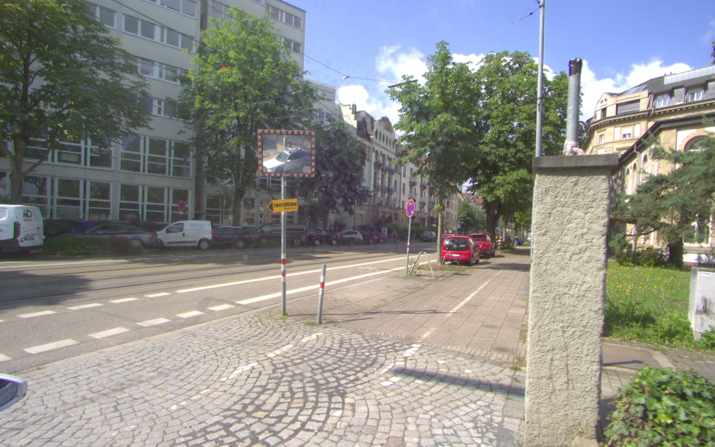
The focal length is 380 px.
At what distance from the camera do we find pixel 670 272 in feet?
47.9

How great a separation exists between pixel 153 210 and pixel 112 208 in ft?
9.04

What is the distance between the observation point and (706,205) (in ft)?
45.7

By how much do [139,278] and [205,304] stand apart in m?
3.97

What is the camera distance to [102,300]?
728 cm

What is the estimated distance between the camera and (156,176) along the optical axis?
3055 cm

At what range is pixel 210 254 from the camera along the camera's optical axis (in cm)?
1899

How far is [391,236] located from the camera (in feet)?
182

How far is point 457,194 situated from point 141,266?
39.8ft

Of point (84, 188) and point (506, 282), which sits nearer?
point (506, 282)

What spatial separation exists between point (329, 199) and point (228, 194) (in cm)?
1006

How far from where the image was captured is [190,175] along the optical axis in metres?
32.1

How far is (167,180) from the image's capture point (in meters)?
31.1

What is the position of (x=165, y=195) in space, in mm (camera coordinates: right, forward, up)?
(-15584, 30987, 2173)

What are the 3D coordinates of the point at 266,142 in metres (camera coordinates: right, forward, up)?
(-1.48, 6.25, 1.27)

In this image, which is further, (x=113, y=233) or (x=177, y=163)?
(x=177, y=163)

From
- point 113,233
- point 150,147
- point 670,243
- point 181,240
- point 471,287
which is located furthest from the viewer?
point 150,147

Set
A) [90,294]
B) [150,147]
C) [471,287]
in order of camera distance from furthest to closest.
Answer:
[150,147]
[471,287]
[90,294]

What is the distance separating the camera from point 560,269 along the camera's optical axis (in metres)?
2.52

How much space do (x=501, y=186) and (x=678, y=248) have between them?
11072 mm

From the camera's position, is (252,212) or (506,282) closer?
(506,282)

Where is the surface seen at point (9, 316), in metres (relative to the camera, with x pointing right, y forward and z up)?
(-5.39, 5.91, -1.38)

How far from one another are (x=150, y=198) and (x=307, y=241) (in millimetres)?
15099
